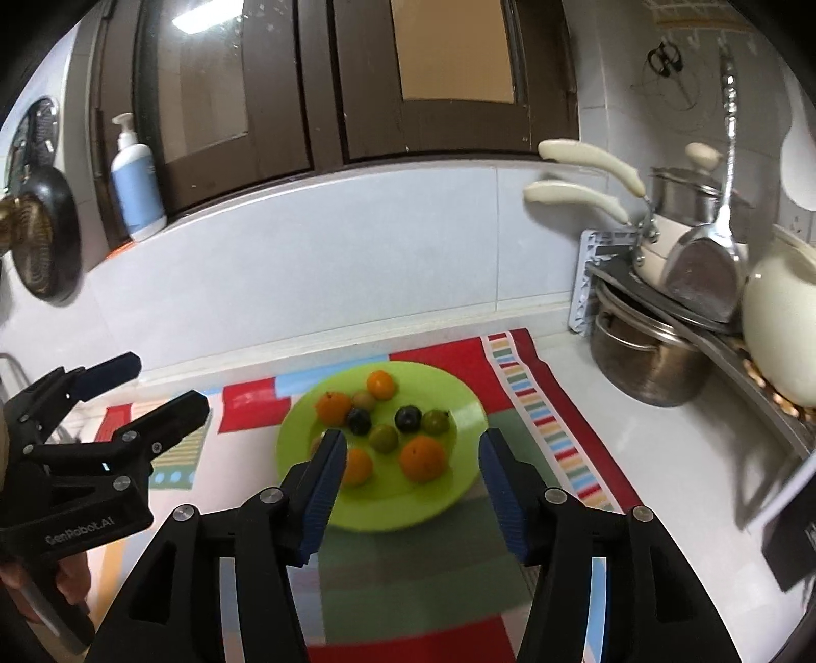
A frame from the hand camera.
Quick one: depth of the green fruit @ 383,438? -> Close to 29.2cm.
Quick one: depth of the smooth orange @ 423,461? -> Close to 25.2cm.
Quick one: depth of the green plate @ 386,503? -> Close to 24.6cm.
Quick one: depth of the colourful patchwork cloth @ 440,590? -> Close to 18.7cm.
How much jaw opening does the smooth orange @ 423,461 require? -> I'd say 4.1cm.
